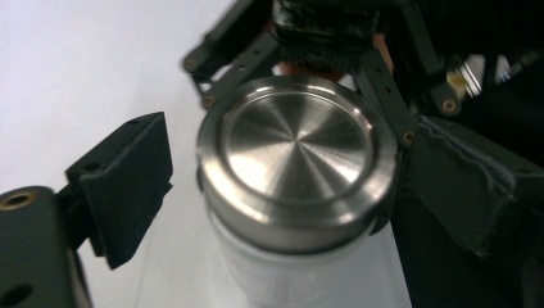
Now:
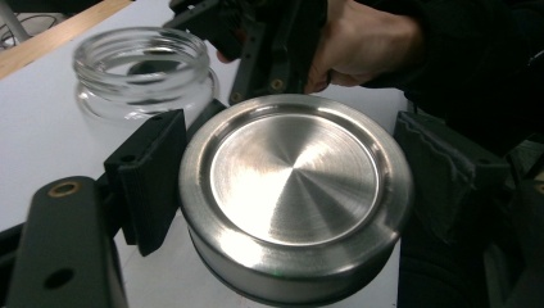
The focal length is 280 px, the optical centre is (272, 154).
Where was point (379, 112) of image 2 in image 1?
hidden
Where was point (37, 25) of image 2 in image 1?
out of view
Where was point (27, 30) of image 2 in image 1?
out of view
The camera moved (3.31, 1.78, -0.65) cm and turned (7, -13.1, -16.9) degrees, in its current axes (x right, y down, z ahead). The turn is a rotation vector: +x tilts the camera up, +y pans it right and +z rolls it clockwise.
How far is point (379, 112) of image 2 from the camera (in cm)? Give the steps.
Same point in image 1: hidden, so can't triangulate
Depth ≈ 34.2 cm
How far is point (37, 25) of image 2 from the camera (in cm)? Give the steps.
Same point in image 1: out of view, so can't triangulate
Depth ≈ 154.2 cm
